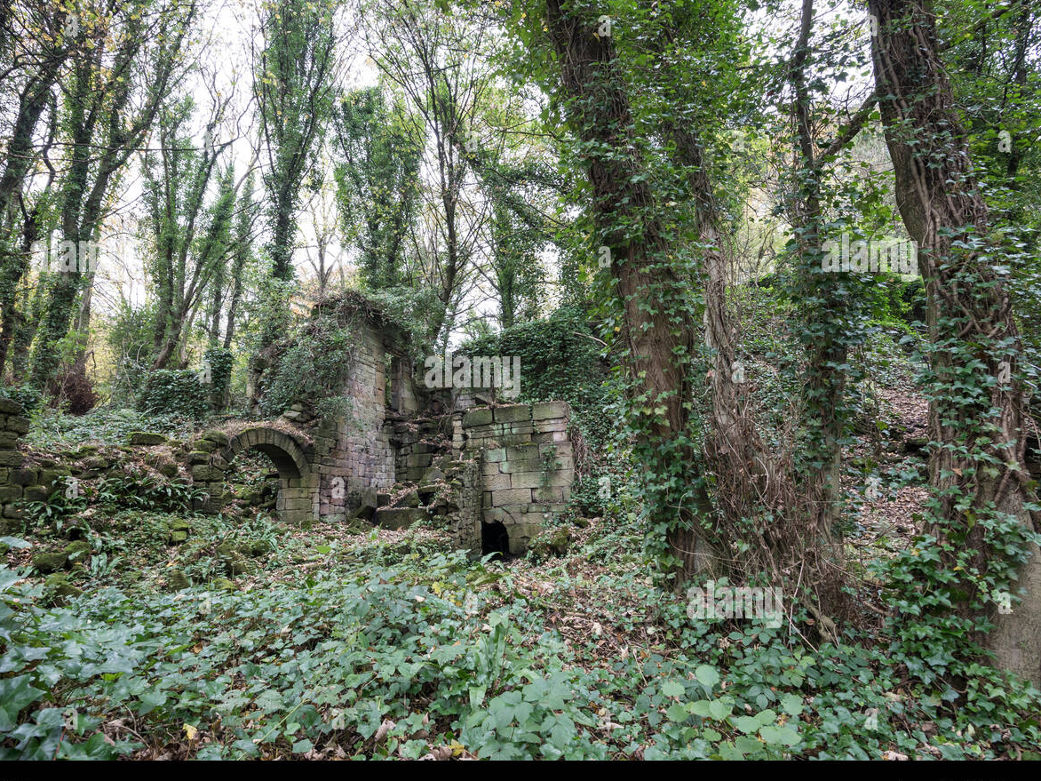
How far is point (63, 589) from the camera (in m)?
4.344
